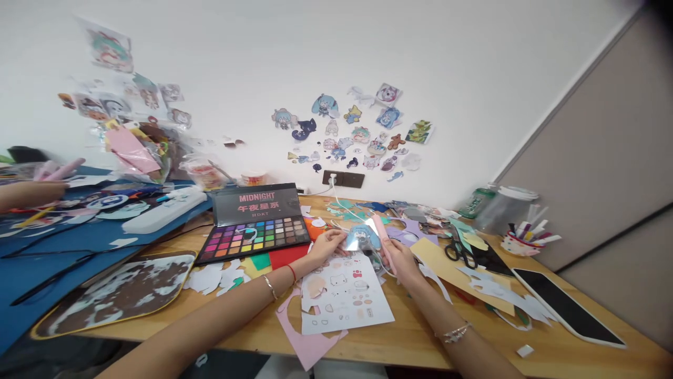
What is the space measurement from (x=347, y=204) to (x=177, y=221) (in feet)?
1.77

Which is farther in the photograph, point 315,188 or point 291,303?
point 315,188

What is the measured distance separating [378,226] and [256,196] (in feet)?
1.27

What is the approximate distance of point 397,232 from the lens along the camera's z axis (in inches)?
21.31

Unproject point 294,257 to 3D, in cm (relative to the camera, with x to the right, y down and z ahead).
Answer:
(-9.7, 20.6, 38.2)

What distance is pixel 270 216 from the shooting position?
51.4cm

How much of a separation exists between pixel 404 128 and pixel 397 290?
62.9cm

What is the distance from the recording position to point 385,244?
0.38m

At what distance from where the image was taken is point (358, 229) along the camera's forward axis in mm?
419

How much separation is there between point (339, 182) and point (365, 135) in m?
0.26

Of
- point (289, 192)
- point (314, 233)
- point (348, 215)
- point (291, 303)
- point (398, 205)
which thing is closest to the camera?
point (291, 303)

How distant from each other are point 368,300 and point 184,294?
13.22 inches

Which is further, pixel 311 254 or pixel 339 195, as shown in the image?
pixel 339 195

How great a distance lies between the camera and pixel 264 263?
1.221ft

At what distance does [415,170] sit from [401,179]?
6.9 cm

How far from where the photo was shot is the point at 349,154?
0.65 meters

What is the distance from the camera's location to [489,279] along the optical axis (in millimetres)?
382

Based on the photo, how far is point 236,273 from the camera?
34.2 cm

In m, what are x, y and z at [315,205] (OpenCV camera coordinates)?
(-0.083, 0.082, 0.666)

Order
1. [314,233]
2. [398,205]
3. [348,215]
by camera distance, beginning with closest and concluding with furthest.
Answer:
[314,233], [348,215], [398,205]

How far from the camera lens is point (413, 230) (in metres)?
0.55

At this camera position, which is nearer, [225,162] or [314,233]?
[314,233]

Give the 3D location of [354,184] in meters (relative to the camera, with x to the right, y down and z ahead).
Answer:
(0.076, -0.033, 0.716)
